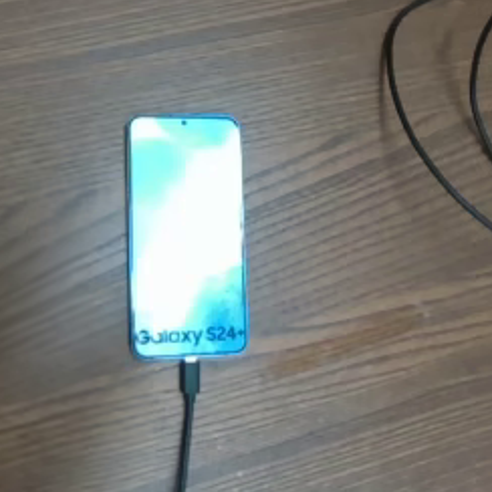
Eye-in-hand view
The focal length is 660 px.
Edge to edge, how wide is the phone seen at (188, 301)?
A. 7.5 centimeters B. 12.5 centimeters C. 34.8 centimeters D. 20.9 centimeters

A. 7.5 centimeters

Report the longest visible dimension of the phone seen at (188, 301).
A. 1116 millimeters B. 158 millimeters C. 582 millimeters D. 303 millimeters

B. 158 millimeters

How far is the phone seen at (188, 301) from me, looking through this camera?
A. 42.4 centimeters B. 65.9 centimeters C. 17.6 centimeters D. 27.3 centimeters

A. 42.4 centimeters

